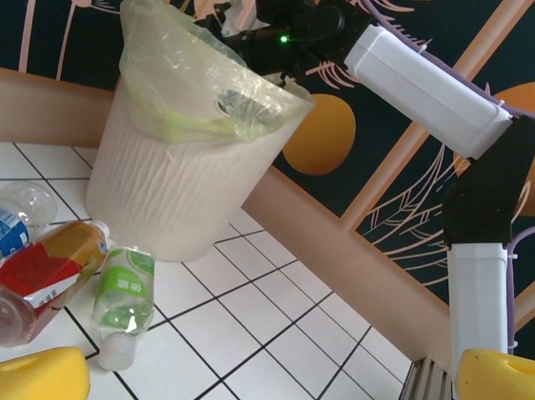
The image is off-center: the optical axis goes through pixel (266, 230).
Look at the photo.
**Question:** Along the camera axes (x right, y down, z forward), how far is the green-labelled bottle from the camera in each direction? Give signed values in inches.
**Answer:** -5.8, 2.7, 15.6

